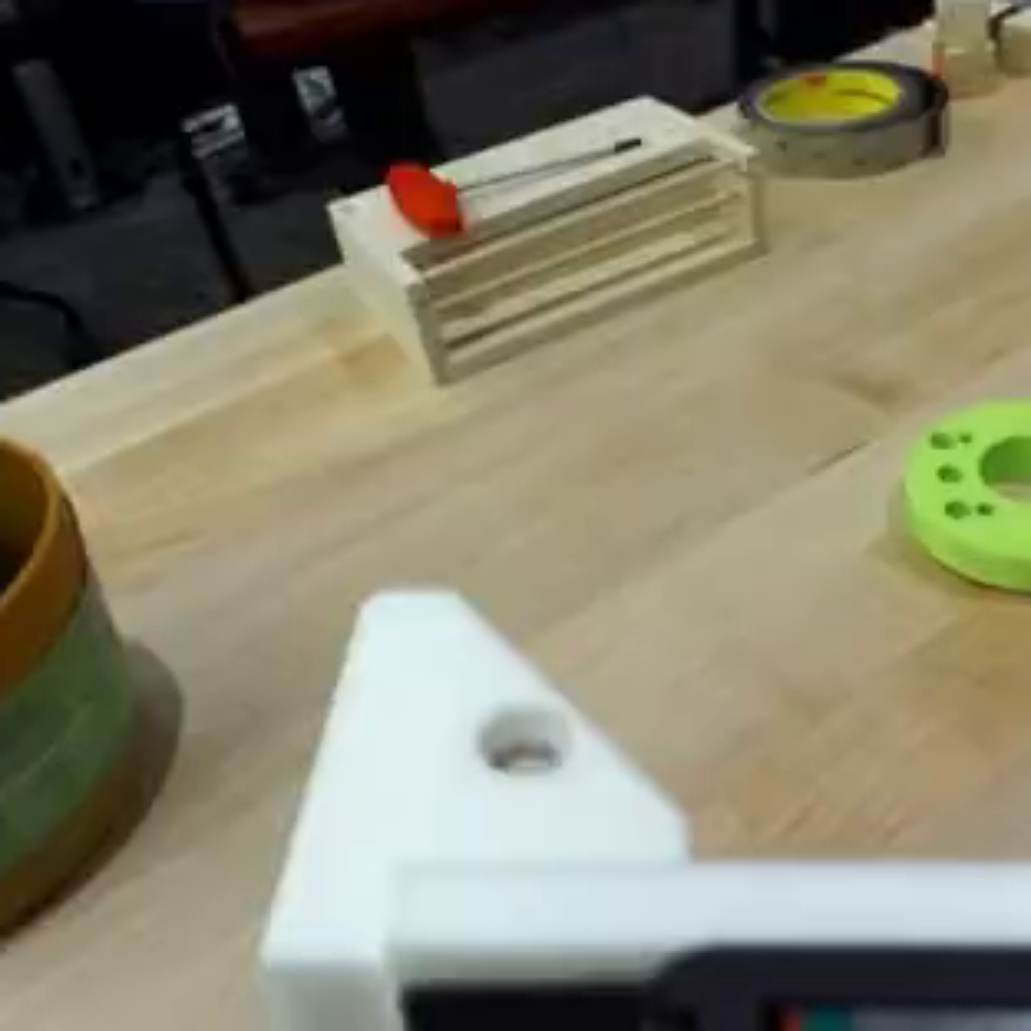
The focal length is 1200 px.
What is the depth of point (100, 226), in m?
2.926
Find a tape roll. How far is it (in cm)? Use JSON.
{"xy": [844, 120], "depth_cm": 69.8}
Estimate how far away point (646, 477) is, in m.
0.474
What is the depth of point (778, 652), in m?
0.393
